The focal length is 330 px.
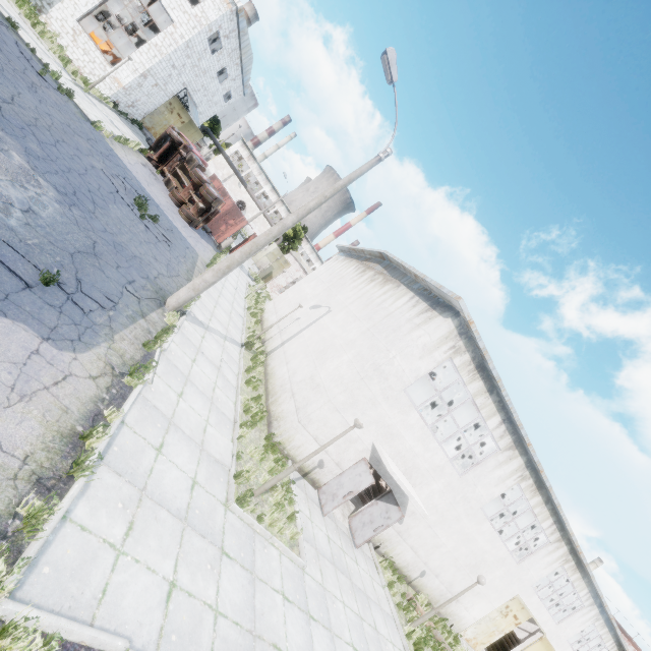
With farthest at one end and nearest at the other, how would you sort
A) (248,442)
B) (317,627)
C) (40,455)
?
(248,442), (317,627), (40,455)

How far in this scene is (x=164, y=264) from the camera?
1302 cm

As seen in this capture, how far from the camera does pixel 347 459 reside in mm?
12305

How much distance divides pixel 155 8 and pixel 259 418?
1787 inches

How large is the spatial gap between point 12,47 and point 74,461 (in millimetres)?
17823

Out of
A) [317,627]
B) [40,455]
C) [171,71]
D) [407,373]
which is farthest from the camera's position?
[171,71]

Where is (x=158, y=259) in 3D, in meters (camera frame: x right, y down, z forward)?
(-6.56, -2.57, 12.76)

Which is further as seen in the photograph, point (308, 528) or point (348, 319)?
point (348, 319)

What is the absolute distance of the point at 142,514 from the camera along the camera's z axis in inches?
204

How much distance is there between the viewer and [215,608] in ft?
17.4

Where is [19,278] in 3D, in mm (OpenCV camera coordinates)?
(-5561, -861, 5922)

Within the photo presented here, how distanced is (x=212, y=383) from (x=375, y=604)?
363 inches

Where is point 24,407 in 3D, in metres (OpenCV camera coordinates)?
(-4.13, 1.13, 4.48)

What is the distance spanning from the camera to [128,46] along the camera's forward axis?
114 ft

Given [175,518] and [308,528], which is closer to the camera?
[175,518]

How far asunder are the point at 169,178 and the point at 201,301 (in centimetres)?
1388

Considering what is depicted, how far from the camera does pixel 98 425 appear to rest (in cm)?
519

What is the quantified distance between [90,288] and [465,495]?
15.9m

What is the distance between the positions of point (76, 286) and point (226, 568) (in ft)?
21.8

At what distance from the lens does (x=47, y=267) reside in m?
6.78

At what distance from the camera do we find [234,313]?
59.5ft

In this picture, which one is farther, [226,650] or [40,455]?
[226,650]

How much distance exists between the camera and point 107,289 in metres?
8.27
